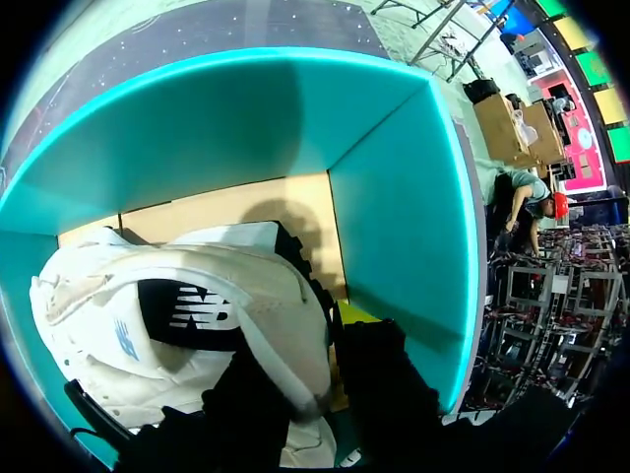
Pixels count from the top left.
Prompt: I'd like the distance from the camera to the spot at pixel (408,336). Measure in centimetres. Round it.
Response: Approximately 11 centimetres.

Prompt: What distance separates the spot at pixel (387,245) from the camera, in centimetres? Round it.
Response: Approximately 12 centimetres.

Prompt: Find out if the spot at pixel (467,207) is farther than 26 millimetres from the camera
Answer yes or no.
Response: Yes.

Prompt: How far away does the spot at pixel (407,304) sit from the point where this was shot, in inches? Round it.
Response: Approximately 4 inches.

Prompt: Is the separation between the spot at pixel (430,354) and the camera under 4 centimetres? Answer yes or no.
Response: No.

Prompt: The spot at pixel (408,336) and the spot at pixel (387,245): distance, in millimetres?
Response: Approximately 59 millimetres.

